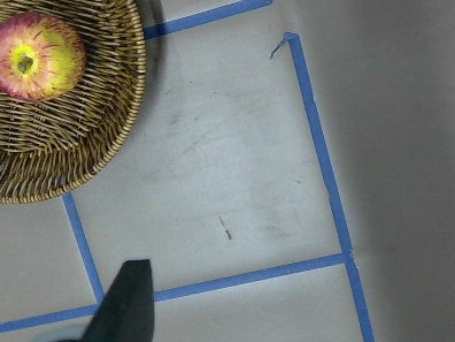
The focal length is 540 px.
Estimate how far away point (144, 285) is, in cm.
13.1
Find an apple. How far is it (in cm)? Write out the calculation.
Position in the image: (33, 53)
Opposite edges: (14, 16), (54, 97)
Apparent size = sqrt((54 - 14)^2 + (97 - 16)^2) = 90 px
Real size: about 6.6 cm
Depth = focal length * real size / apparent size = 540 * 6.6 / 90 = 39.6 cm
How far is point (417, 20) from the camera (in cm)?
40.9
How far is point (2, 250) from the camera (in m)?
0.475
